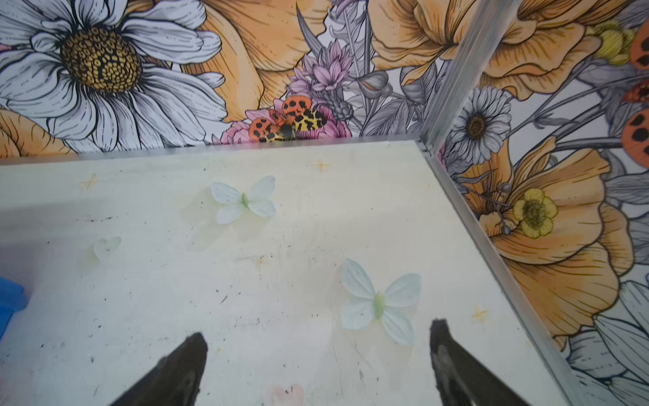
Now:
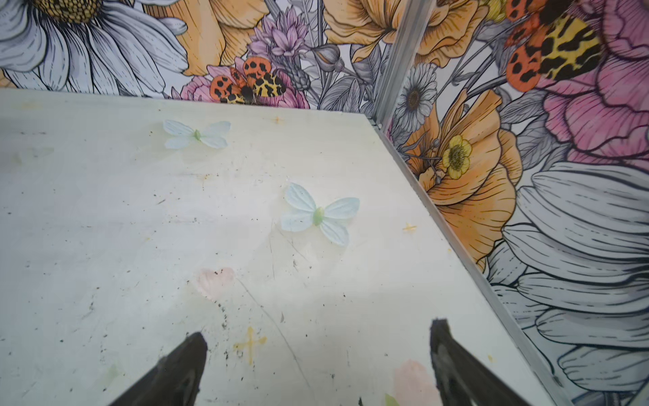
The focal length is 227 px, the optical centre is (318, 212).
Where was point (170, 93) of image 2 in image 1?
[211, 140]
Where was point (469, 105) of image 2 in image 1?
[557, 158]
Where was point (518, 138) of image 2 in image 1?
[631, 222]
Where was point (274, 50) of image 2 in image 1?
[315, 86]
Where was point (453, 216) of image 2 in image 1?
[525, 277]
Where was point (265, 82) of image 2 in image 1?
[304, 118]
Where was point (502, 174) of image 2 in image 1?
[600, 256]
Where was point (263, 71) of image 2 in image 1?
[303, 108]
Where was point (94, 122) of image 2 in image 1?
[148, 195]
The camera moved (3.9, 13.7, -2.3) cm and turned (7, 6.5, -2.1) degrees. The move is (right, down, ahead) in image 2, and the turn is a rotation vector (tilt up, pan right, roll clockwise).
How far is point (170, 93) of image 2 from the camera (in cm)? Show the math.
Match in image 1: (211, 140)
Lens distortion: small, but non-square pixels can throw off triangulation
Depth by eye ≈ 45.3 cm
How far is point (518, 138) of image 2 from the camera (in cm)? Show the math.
Match in image 1: (631, 222)
Lens distortion: small
Corrected for the turn = (631, 222) rotated by (-7, -6.5, 2.1) degrees = (569, 257)
Disparity in y = 257 - 138 = 119 px
Pixels from centre = 257 - 212 = 45 px
Depth = (focal length * move down - pixels from centre * move ahead) / disparity = (227 * 13.7 - 45 * (-2.3)) / 119 = (3109.9 - (-103.5)) / 119 = 3213.4 / 119 = 27.0 cm
